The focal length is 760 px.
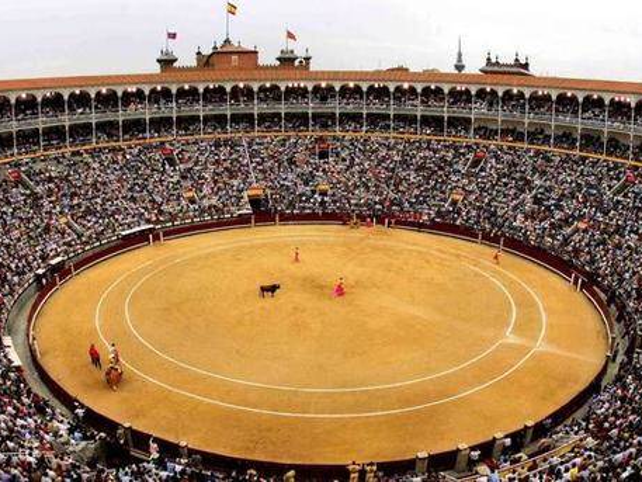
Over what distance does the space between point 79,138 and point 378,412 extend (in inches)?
1962

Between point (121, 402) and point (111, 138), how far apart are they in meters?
44.7

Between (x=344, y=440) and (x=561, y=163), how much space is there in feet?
143

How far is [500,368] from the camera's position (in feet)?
124

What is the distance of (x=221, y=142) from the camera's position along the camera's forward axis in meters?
76.1

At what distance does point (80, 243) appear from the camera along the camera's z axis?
185 feet

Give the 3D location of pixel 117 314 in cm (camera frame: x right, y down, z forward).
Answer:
(-1220, 438, 4524)

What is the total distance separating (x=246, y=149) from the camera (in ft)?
247

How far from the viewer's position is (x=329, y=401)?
34.3m

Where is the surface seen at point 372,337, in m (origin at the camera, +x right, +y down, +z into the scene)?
(2.81, 5.25, 41.27)

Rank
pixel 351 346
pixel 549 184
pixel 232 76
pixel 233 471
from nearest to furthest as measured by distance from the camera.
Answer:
pixel 233 471
pixel 351 346
pixel 549 184
pixel 232 76

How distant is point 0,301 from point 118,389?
41.5ft

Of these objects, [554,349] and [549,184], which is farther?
[549,184]

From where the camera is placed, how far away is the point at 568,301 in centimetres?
4768

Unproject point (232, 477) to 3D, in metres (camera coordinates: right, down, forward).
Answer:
(-3.19, 8.51, 27.35)

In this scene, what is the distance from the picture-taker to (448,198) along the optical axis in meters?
66.4

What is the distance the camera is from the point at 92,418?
1252 inches

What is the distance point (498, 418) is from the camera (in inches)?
1303

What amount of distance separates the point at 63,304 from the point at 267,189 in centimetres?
2653

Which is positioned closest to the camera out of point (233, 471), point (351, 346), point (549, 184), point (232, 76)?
point (233, 471)

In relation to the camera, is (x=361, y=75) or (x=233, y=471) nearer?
(x=233, y=471)

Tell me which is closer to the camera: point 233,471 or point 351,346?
point 233,471

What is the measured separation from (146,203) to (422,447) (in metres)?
40.4
